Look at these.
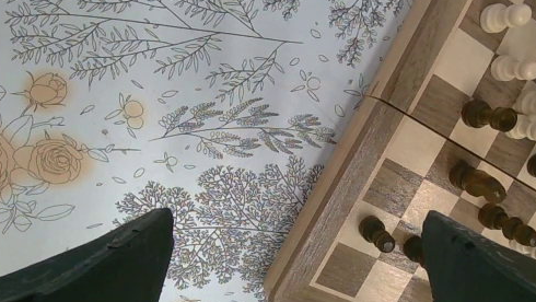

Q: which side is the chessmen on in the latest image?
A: right
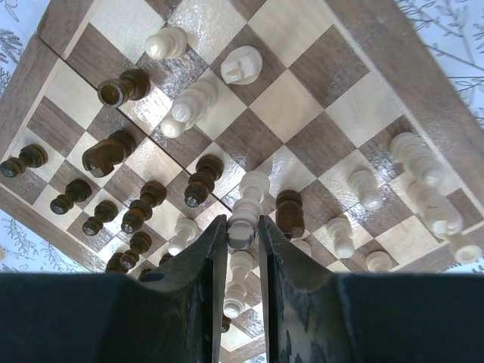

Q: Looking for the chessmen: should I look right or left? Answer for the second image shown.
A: left
